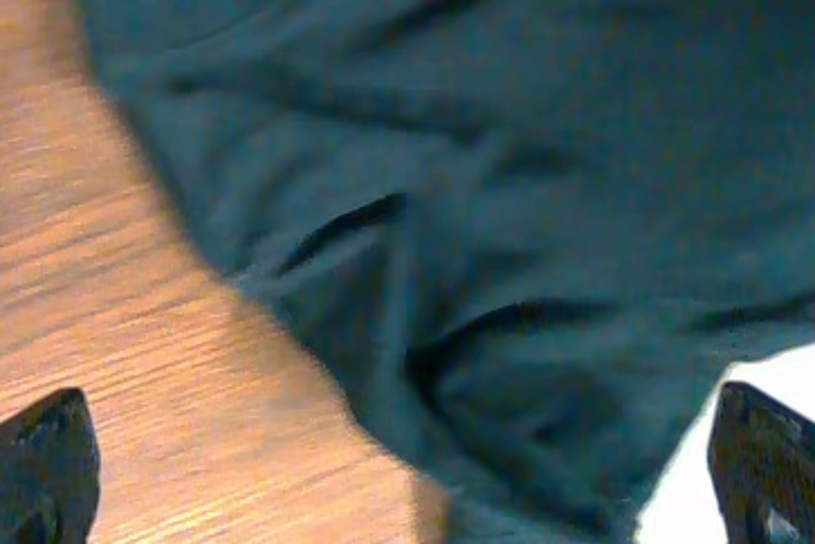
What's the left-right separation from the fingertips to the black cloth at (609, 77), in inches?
2.6 inches right
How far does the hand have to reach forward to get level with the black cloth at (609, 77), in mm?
158 millimetres
